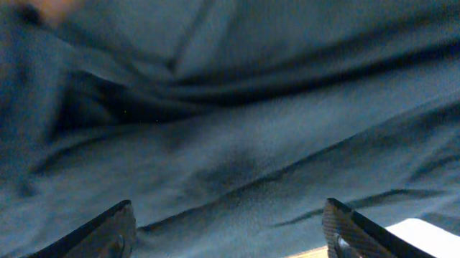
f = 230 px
**Question:** State the lateral offset of the cloth @ (297, 79) with respect to the gripper tips. [centimeters]
**Answer:** Right 4.2 centimetres.

**Question:** Would the jaws have to travel up or down in the wrist-cam image to be aimed directly at the cloth @ (297, 79)?
**Answer:** Up.

**Question:** How far forward is the cloth @ (297, 79), measured from the fingertips along where the gripper points? [centimeters]
**Answer:** 7.1 centimetres.

